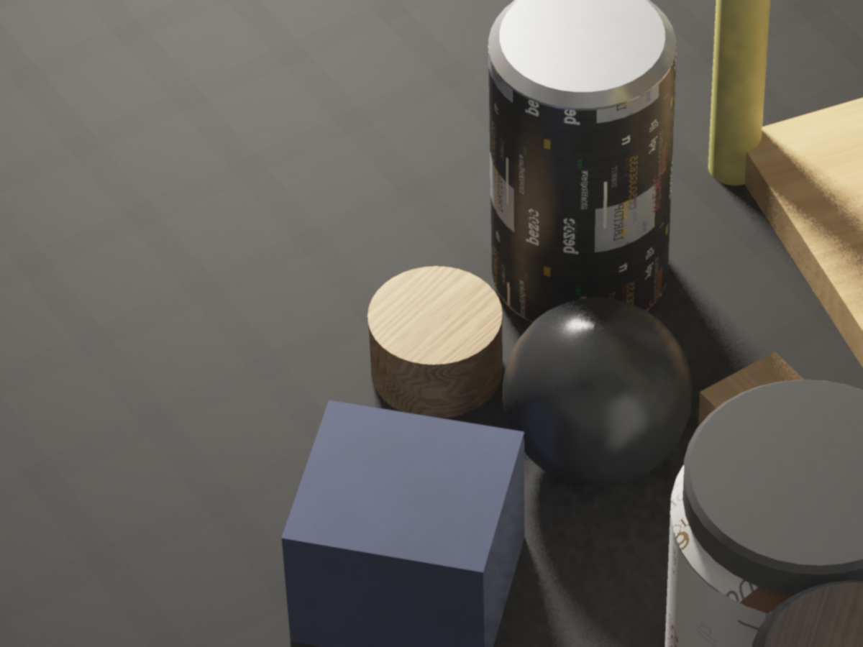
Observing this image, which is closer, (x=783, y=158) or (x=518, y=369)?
(x=518, y=369)

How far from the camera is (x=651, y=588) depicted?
121.7 centimetres

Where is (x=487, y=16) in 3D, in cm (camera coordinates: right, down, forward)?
(2.3, -12.4, 142.0)

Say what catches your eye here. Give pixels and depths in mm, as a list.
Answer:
- block (403, 531): 1165 mm
- cylinder (436, 341): 1259 mm

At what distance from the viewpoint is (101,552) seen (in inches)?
48.57

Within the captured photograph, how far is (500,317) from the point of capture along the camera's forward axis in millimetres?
1266

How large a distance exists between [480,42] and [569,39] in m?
0.18

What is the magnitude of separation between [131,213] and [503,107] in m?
0.18

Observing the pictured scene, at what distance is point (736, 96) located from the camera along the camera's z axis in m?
1.32

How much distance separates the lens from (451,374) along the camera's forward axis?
1.26 meters

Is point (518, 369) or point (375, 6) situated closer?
point (518, 369)

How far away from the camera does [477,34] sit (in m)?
1.41

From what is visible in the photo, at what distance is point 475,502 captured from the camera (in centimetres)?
117.2

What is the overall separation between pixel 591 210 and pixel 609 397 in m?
0.08

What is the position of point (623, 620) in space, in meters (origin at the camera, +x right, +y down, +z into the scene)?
(0.066, 0.102, 1.207)

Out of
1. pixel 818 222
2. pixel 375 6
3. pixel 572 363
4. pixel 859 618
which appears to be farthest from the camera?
pixel 375 6

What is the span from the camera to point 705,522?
1.08 metres

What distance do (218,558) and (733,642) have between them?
0.21m
